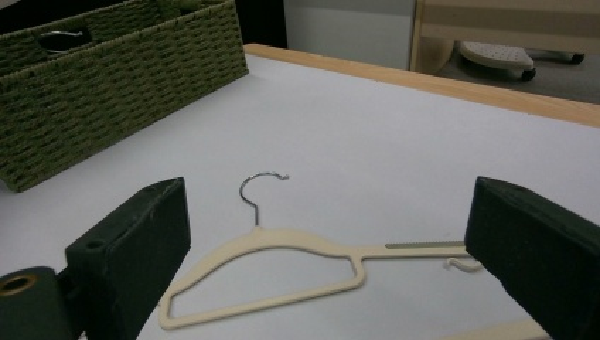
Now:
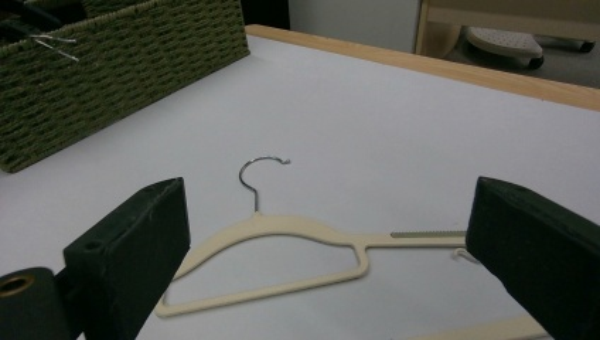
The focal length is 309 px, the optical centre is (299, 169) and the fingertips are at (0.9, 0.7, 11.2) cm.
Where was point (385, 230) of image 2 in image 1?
[381, 241]
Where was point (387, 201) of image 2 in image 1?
[382, 214]
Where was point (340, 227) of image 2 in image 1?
[337, 240]
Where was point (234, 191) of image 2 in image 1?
[235, 207]
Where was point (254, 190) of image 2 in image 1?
[254, 205]
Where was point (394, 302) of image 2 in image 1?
[390, 311]
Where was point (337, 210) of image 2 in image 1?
[334, 223]
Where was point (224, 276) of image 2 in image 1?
[226, 289]
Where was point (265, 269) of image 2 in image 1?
[265, 282]
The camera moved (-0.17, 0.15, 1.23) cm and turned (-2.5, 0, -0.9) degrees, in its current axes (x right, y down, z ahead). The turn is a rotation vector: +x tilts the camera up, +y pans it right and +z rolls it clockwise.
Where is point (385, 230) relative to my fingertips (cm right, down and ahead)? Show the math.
In image 1: (381, 241)
Lens distortion: small
Without the rotation = (381, 241) rotated by (2.5, 0, 0.9) degrees = (379, 228)
Parallax in x = 379 - 385 = -6 px, too small to triangulate
Estimated depth: about 24.1 cm
Right of the camera = (x - centre x) * depth / focal length = (385 - 299) * 24.1 / 309 = 6.7 cm
Down from the camera = (y - centre y) * depth / focal length = (230 - 169) * 24.1 / 309 = 4.8 cm
From the fingertips = (right, down, depth) - fingertips = (6.7, 4.8, 24.1) - (0.9, 0.7, 11.2) = (5.8, 4.1, 12.9) cm
Would the fingertips close on that exact spot? no
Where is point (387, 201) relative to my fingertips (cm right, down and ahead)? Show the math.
In image 1: (382, 214)
Lens distortion: small
Without the rotation = (382, 214) rotated by (2.5, 0, 0.9) degrees = (381, 202)
Parallax in x = 381 - 387 = -6 px, too small to triangulate
Estimated depth: about 26.2 cm
Right of the camera = (x - centre x) * depth / focal length = (387 - 299) * 26.2 / 309 = 7.5 cm
Down from the camera = (y - centre y) * depth / focal length = (201 - 169) * 26.2 / 309 = 2.7 cm
From the fingertips = (right, down, depth) - fingertips = (7.5, 2.7, 26.2) - (0.9, 0.7, 11.2) = (6.6, 2.0, 15.0) cm
Would the fingertips close on that exact spot? no
